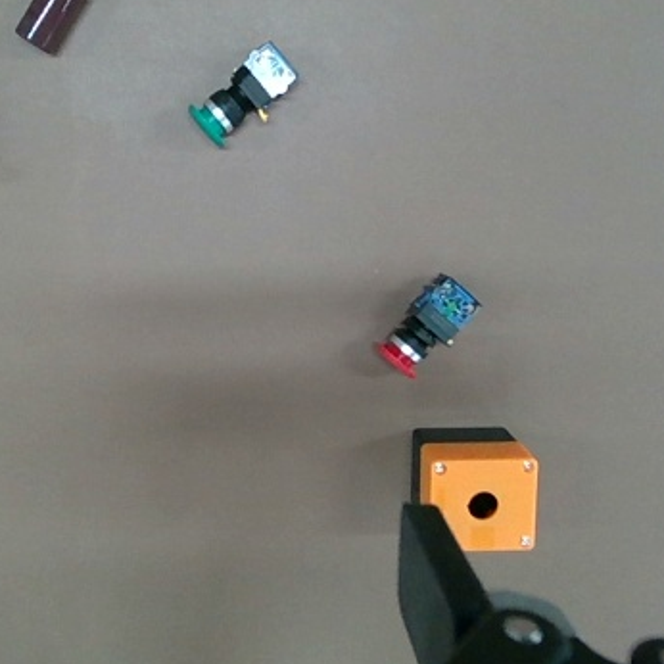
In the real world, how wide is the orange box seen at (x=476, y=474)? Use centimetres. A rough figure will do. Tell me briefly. For the orange box seen at (x=476, y=474), the width is 9 cm.
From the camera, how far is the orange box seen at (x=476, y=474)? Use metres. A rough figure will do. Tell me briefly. In this image, the depth of the orange box seen at (x=476, y=474) is roughly 0.54 m.
